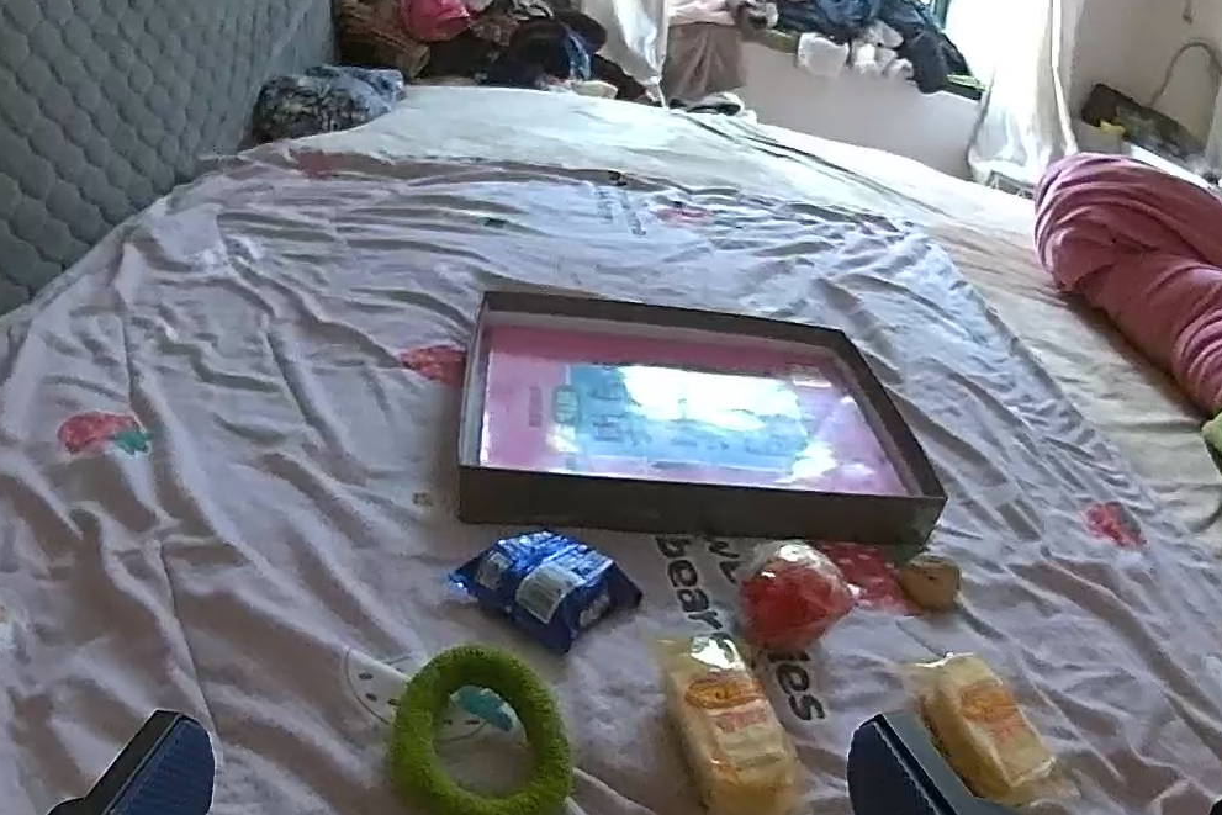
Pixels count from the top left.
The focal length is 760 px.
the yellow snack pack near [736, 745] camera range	11.0 inches.
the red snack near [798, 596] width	2.0 inches.
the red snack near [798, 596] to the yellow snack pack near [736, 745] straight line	3.4 inches.
